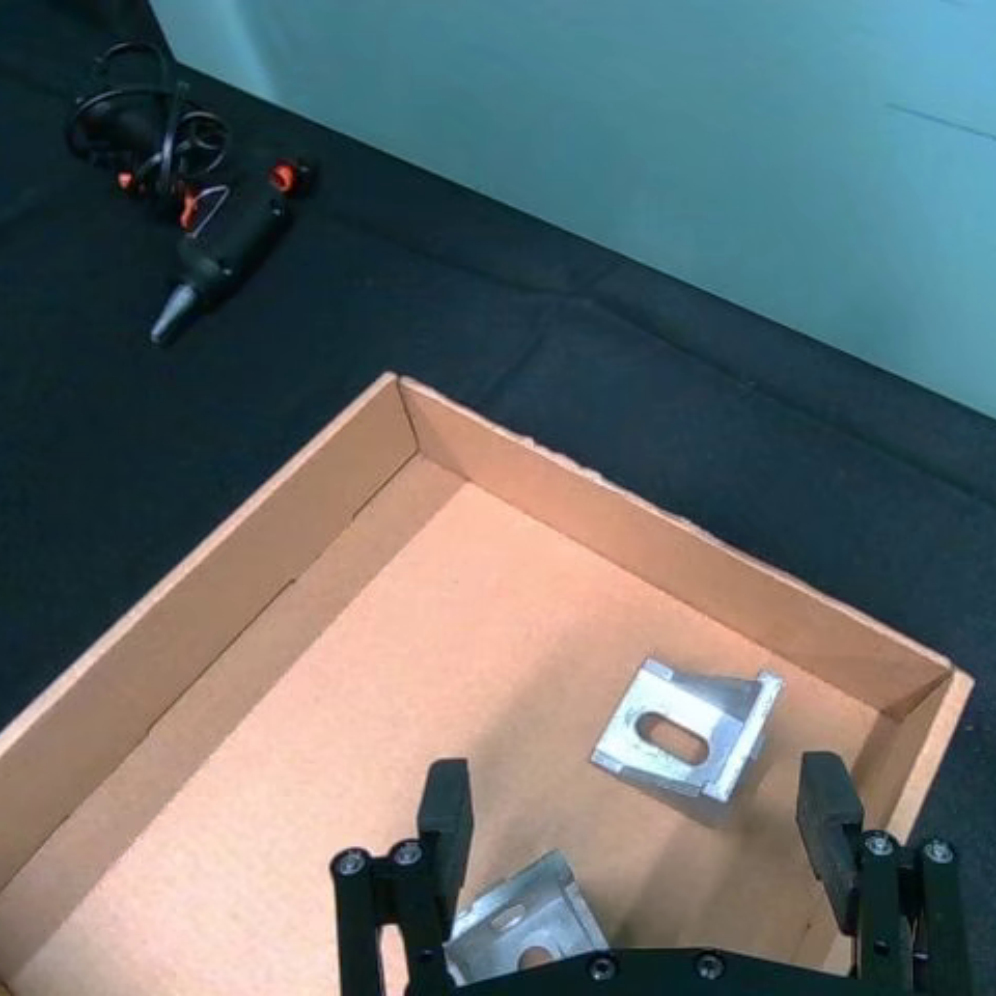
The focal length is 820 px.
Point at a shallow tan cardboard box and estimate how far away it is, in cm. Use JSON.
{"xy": [434, 590], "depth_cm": 27.2}
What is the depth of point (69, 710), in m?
0.218
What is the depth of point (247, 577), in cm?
25.6
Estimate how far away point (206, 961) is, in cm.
21.1
